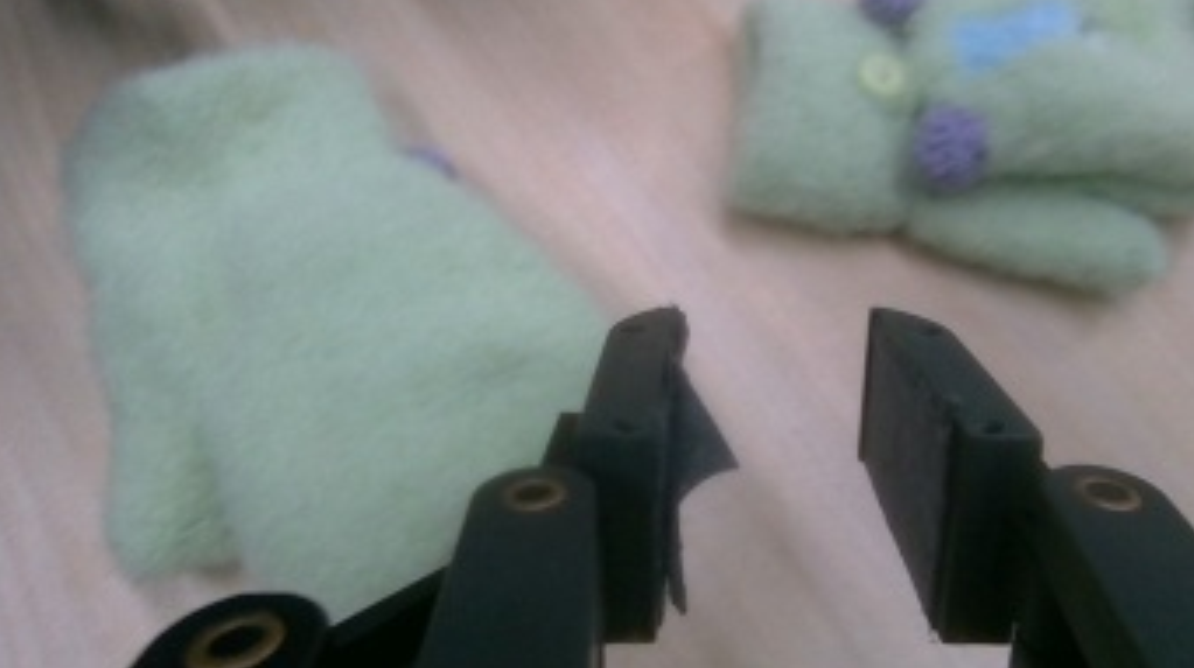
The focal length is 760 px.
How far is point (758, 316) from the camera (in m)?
0.155
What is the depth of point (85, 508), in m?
0.132
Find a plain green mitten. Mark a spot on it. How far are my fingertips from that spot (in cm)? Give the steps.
Where the fingertips would meet: at (762, 362), depth ≈ 11.2 cm
Plain green mitten: at (344, 337), depth ≈ 12.0 cm
Forward = object depth − fingertip depth = 12.0 − 11.2 = 0.8 cm
Right of the fingertips ≈ -6.5 cm
Down from the fingertips ≈ -0.3 cm
Total distance = √(forward² + right² + down²) = √(0.8² + (-6.5)² + (-0.3)²) = 6.6 cm
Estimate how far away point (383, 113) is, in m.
0.170
